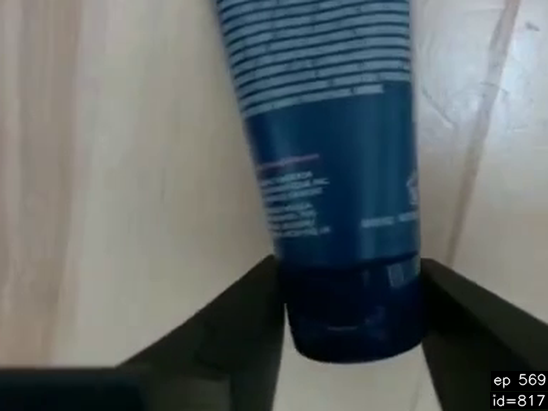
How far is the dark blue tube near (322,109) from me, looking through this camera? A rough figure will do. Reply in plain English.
I'd estimate 8 cm.
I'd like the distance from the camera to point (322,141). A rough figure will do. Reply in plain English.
Looks like 8 cm.
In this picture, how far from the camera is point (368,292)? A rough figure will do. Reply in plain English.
The camera is 8 cm from point (368,292).
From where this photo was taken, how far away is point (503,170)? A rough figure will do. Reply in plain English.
Looks like 10 cm.
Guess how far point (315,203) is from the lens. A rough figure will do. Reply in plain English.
Its depth is about 8 cm.
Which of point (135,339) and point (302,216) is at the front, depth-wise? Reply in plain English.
Point (302,216) is closer to the camera.
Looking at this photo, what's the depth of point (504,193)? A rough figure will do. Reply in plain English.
That's 10 cm.
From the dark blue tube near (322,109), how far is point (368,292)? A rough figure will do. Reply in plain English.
It comes to 3 cm.
